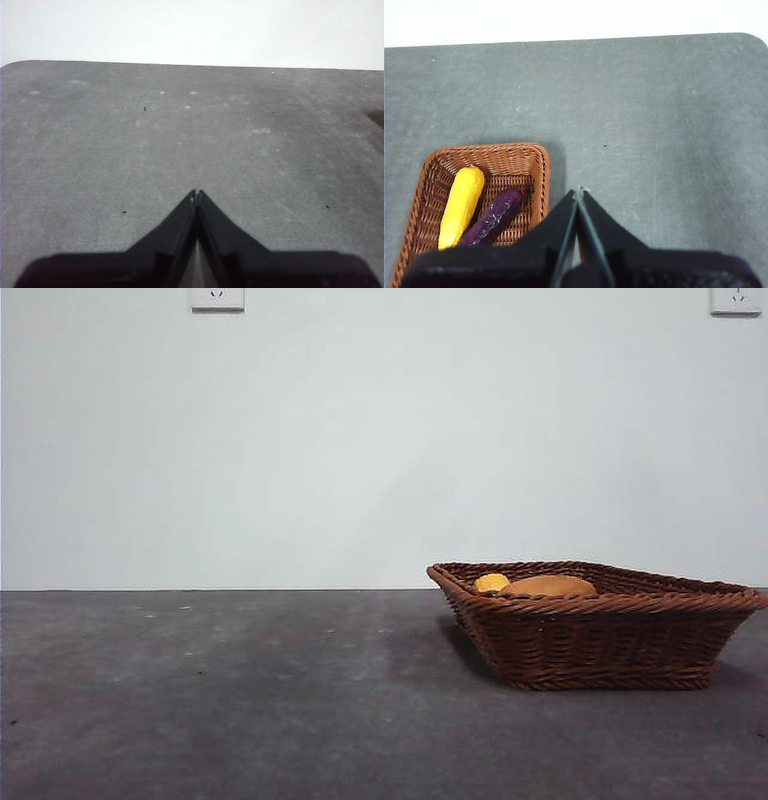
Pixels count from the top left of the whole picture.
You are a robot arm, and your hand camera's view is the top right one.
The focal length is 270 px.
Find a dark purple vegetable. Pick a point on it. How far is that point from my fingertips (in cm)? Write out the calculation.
Where the fingertips would meet: pixel (580, 195), depth ~ 13.4 cm
Dark purple vegetable: pixel (495, 216), depth ~ 38.4 cm
Forward = object depth - fingertip depth = 38.4 - 13.4 = 25.0 cm
Right of the fingertips ~ -12.1 cm
Down from the fingertips ~ 7.9 cm
Total distance = sqrt(forward**2 + right**2 + down**2) = sqrt(25.0**2 + (-12.1)**2 + 7.9**2) = 28.9 cm
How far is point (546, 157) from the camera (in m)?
0.42
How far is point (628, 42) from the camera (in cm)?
62.5
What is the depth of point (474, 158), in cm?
43.2
